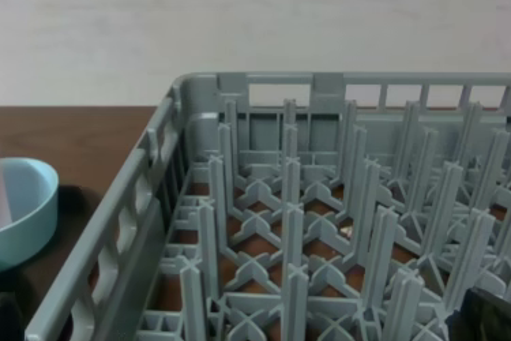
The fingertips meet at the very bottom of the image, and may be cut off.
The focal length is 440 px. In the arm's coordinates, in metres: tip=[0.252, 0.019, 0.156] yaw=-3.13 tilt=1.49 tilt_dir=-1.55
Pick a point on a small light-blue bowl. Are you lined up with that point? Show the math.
Small light-blue bowl: pixel (3, 247)
Going straight down, the gripper lands: below the image
Offset right in the image ≈ -0.182 m
Offset up in the image ≈ 0.193 m
Image right, in the arm's axes = (cos(yaw), sin(yaw)) = (cos(-3.13), sin(-3.13)) = (-1.000, -0.012)
Image up, in the arm's axes = (-sin(yaw), cos(yaw)) = (0.012, -1.000)
Move = offset right × image right + offset up × image up = -0.182 × (-1.000, -0.012) + 0.193 × (0.012, -1.000) = (0.184, -0.191) m
Target = tip + move = (0.252, 0.019) + (0.184, -0.191) = (0.436, -0.172) m
Distance to move = √(0.184² + (-0.191)²) = 0.265 m
Lined up (within 0.02 m)? 0.265 ≥ 0.02, so no
